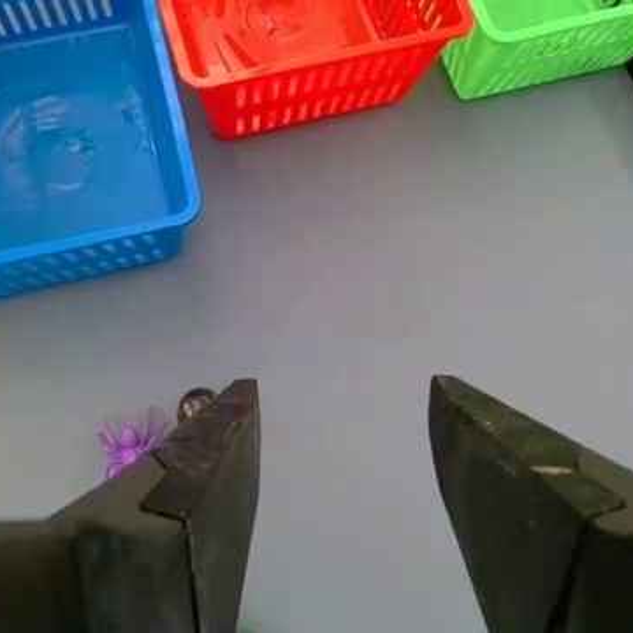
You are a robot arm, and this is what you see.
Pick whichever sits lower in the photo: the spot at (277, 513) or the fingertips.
The spot at (277, 513).
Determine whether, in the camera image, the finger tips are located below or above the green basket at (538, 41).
Below.
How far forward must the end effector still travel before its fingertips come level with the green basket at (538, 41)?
15cm.
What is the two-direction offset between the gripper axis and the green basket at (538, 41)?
Right: 9cm, up: 8cm.
